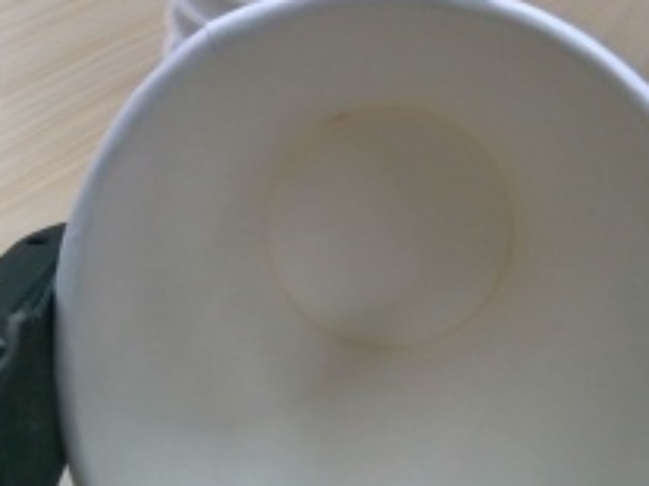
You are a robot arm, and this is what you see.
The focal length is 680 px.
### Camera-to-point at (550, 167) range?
Roughly 87 mm

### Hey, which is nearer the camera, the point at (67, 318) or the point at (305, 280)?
The point at (67, 318)

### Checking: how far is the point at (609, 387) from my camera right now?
Roughly 82 mm

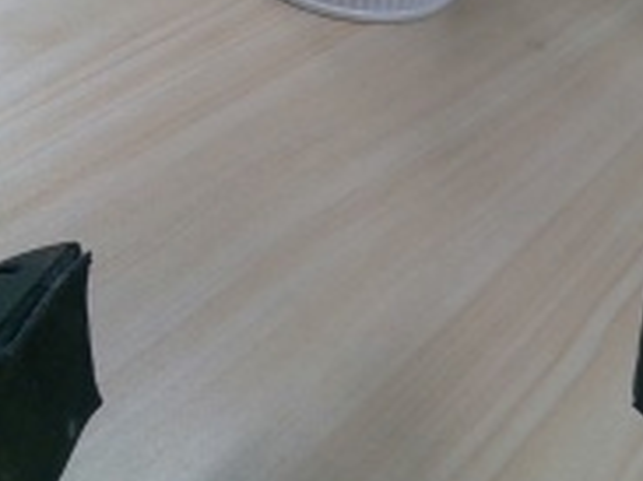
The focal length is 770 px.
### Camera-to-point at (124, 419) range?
Roughly 141 mm

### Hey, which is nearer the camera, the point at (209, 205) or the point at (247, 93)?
The point at (209, 205)

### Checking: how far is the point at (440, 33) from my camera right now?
Roughly 242 mm

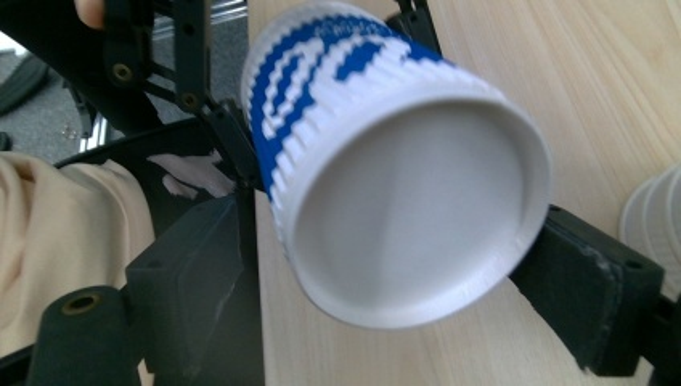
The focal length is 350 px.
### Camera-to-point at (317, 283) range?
Roughly 75 mm

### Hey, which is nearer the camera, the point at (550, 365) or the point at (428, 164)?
The point at (428, 164)

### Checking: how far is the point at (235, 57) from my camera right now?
Roughly 1075 mm

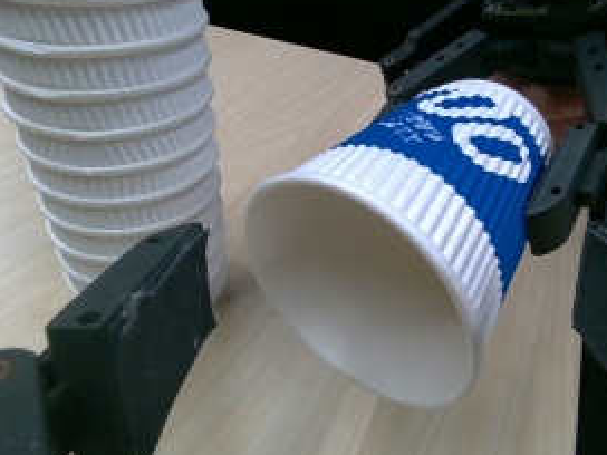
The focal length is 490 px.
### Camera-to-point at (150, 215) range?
Roughly 205 mm

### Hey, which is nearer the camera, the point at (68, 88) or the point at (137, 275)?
The point at (137, 275)

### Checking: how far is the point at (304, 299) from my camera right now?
Roughly 155 mm

